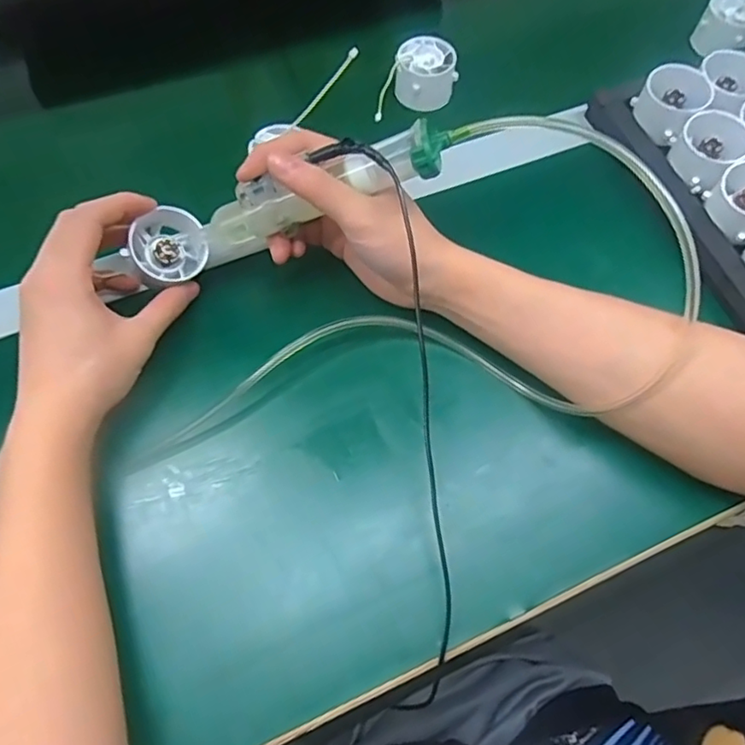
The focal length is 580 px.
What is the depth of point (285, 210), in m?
0.34
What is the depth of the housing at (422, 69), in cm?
50.9
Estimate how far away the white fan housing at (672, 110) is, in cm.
46.2
